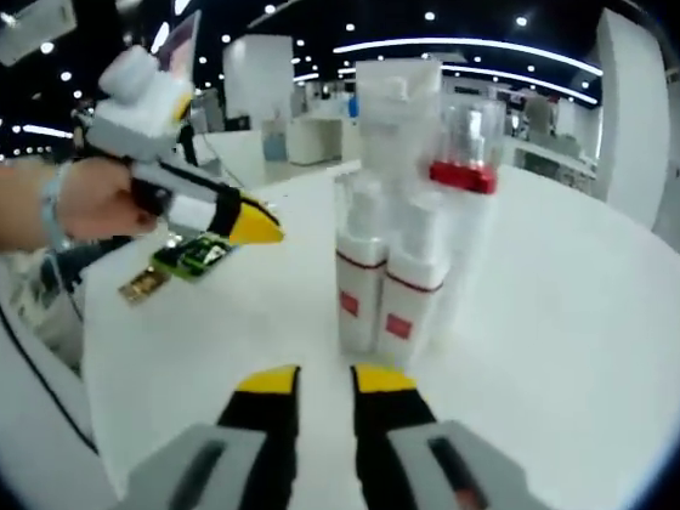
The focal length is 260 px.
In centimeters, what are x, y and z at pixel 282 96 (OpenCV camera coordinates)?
(-92.9, -264.4, 356.5)

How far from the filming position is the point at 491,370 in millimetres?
150

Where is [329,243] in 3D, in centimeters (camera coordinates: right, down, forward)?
(-1.2, -1.4, 30.7)

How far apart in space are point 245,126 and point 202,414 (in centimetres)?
432.9

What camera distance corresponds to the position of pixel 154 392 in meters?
0.132

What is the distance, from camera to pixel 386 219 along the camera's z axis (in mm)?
118

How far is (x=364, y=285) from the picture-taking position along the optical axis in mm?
133

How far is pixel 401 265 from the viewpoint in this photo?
11.3 centimetres

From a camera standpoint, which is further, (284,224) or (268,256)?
(284,224)

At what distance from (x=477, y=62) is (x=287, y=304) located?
18.855 ft

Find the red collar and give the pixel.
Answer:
(463,177)

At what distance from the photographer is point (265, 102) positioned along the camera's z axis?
3.437 metres

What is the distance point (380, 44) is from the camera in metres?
3.685

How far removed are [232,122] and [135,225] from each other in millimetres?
4428

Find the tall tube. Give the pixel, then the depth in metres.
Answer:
(397, 97), 0.127 metres

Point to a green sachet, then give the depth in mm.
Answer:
[196, 255], 285 mm

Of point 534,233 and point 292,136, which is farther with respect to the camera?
point 292,136

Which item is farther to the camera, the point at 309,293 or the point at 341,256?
the point at 309,293

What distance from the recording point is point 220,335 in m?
0.187

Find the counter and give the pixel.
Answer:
(570, 316)
